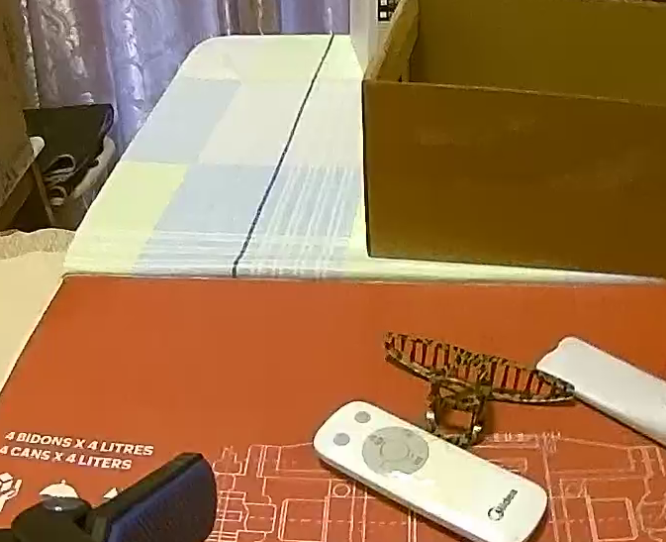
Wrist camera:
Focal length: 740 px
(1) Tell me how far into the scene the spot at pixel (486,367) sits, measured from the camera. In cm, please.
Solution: 40.6 centimeters.
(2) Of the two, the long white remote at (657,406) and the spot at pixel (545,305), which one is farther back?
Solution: The spot at pixel (545,305).
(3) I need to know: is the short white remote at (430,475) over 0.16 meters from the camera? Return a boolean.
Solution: True
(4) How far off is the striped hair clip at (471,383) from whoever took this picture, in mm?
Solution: 391 millimeters.
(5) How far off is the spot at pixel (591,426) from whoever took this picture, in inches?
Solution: 14.4 inches.
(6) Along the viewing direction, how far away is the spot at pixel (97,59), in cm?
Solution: 173.5 centimeters.
